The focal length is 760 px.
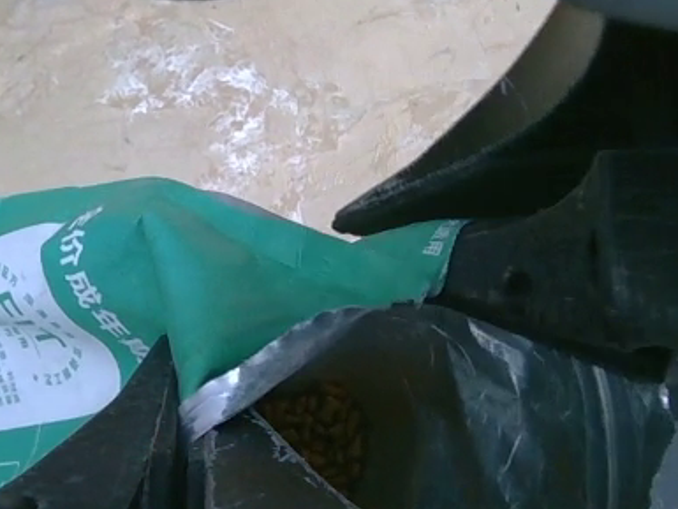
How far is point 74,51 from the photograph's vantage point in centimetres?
45.5

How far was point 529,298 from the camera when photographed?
13.7 cm

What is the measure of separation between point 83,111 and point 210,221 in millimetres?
337

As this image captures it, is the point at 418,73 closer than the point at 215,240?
No

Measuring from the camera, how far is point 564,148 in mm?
146

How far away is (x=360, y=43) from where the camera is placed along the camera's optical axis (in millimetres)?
524

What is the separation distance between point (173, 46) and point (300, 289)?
0.38 m

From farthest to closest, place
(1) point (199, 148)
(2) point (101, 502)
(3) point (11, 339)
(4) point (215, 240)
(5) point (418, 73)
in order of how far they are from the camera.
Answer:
(5) point (418, 73) > (1) point (199, 148) > (3) point (11, 339) > (4) point (215, 240) > (2) point (101, 502)

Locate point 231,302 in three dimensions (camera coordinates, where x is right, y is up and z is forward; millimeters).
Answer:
(-18, -8, 127)

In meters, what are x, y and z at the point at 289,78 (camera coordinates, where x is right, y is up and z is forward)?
(-0.034, 0.118, 0.503)

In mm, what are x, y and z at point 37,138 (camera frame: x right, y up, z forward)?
(-185, 71, 442)

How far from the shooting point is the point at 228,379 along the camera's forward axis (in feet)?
0.36

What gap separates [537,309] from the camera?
13.6 cm

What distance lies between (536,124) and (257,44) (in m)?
0.39

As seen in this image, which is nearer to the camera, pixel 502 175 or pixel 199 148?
pixel 502 175

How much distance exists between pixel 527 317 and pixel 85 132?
0.38m

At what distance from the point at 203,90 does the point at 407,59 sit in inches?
5.83

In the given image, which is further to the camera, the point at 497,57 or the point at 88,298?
the point at 497,57

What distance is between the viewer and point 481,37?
55.8cm

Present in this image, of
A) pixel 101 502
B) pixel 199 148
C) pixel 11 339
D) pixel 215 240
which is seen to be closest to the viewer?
pixel 101 502

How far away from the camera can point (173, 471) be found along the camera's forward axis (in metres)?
0.09

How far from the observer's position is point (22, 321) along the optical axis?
0.545 feet

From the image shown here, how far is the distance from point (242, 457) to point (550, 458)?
0.11 m
